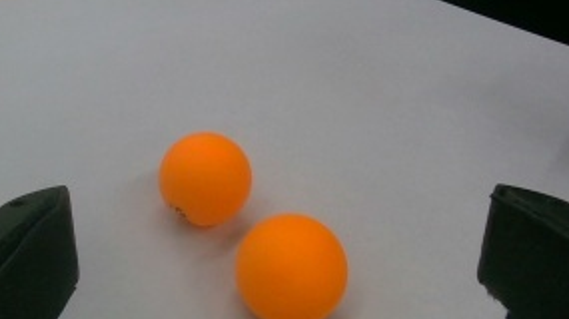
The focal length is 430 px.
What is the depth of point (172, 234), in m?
0.19
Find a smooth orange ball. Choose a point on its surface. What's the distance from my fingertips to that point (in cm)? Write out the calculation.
Where the fingertips would meet: at (268, 204), depth ≈ 11.4 cm
Smooth orange ball: at (292, 258), depth ≈ 14.2 cm
Ahead = object depth − fingertip depth = 14.2 − 11.4 = 2.8 cm
Right of the fingertips ≈ 1.0 cm
Down from the fingertips ≈ 2.0 cm
Total distance = √(ahead² + right² + down²) = √(2.8² + 1.0² + 2.0²) = 3.6 cm
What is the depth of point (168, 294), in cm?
16.8
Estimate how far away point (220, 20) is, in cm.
37.8
